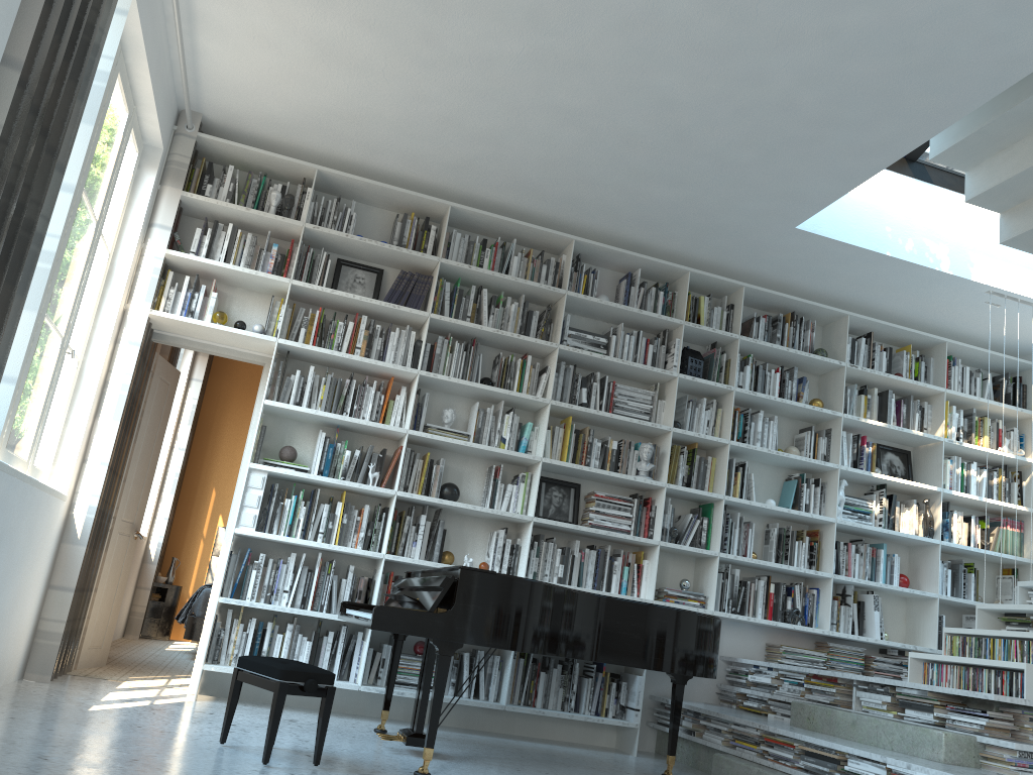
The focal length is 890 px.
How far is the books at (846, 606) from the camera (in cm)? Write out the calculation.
Opposite edges: (851, 585), (847, 634)
True size ≈ 33.6 cm
Apparent size = √((851 - 847)² + (634 - 585)²) = 49 px
Depth = focal length · true size / apparent size = 890 · 33.6 / 49 = 610.3 cm
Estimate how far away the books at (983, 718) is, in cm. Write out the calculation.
Opposite edges: (945, 718), (1013, 722)
True size ≈ 30.2 cm
Apparent size = √((1013 - 945)² + (722 - 718)²) = 68 px
Depth = focal length · true size / apparent size = 890 · 30.2 / 68 = 395.3 cm
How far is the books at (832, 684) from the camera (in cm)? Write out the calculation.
Opposite edges: (806, 680), (853, 685)
True size ≈ 26.1 cm
Apparent size = √((853 - 806)² + (685 - 680)²) = 47 px
Depth = focal length · true size / apparent size = 890 · 26.1 / 47 = 494.2 cm
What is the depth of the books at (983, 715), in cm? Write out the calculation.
Opposite edges: (945, 713), (1012, 723)
True size ≈ 30.1 cm
Apparent size = √((1012 - 945)² + (723 - 713)²) = 68 px
Depth = focal length · true size / apparent size = 890 · 30.1 / 68 = 394.0 cm
